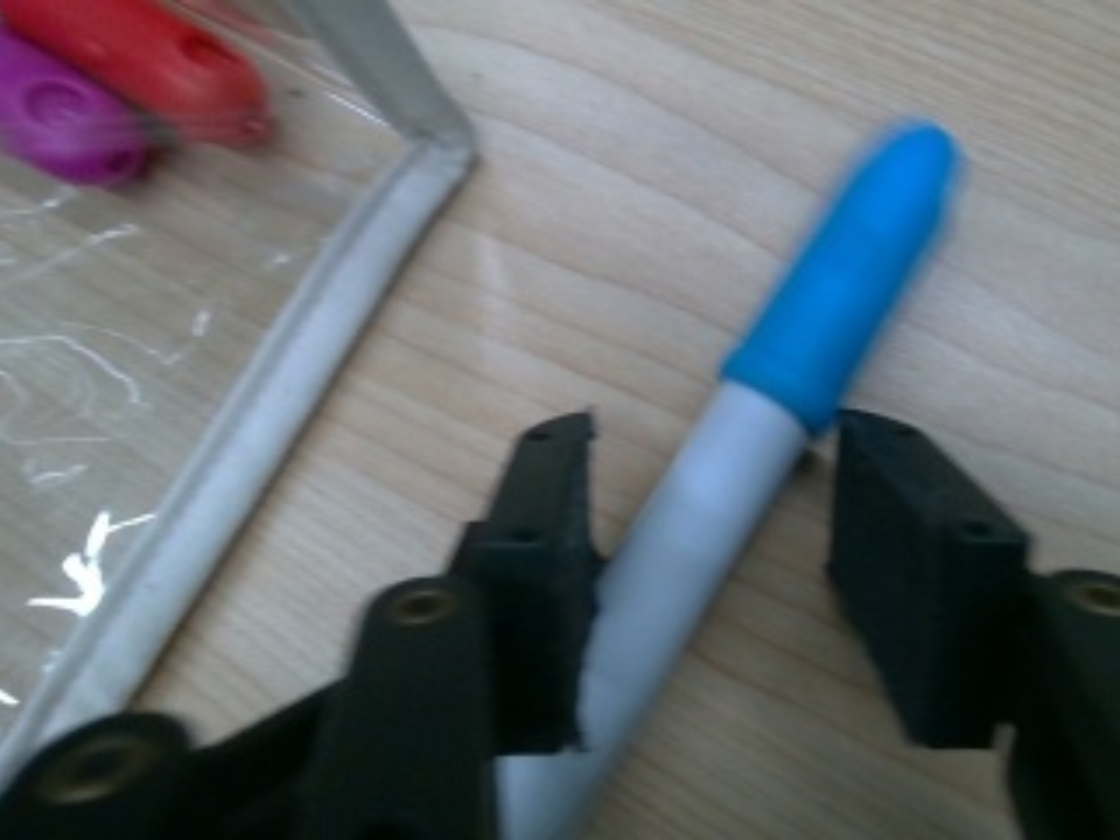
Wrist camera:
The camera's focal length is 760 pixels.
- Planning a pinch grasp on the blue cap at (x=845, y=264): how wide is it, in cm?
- About 1.4 centimetres.
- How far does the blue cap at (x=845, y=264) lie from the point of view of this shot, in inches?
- 4.2 inches from the camera.
